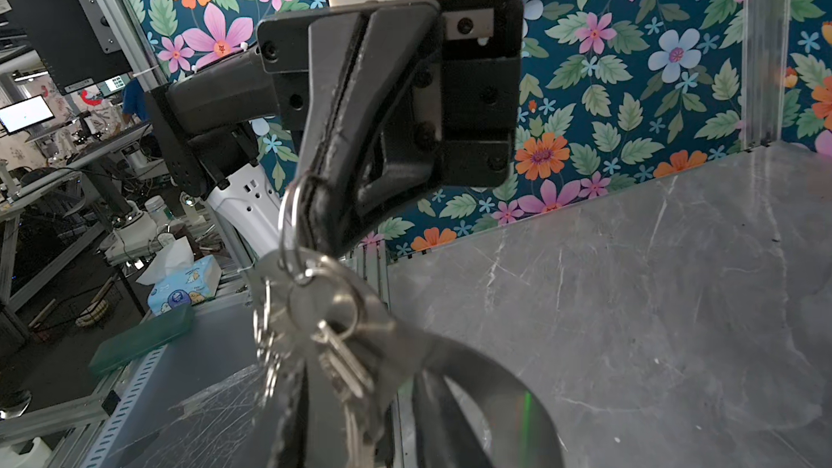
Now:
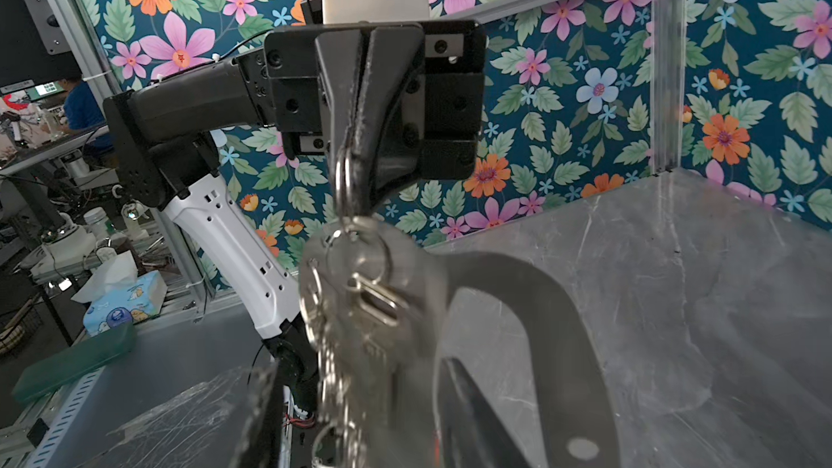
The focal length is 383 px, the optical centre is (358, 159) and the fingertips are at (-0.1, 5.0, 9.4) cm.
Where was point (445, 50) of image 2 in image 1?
[471, 30]
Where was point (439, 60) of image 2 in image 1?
[463, 43]
